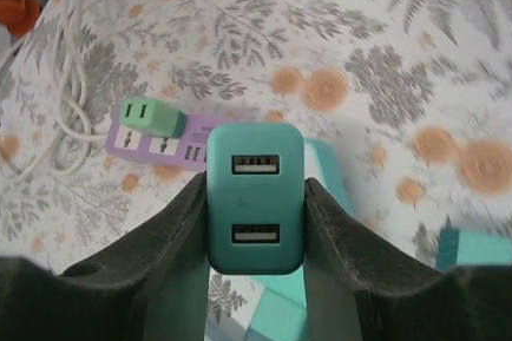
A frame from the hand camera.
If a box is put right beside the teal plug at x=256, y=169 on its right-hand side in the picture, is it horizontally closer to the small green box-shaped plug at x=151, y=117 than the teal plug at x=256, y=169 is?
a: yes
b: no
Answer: b
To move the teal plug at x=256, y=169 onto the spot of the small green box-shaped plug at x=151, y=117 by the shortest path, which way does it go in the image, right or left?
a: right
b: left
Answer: b
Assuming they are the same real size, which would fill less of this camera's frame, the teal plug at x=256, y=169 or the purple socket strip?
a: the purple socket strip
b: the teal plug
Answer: a
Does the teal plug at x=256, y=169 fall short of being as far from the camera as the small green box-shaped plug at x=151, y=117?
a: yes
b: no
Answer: a
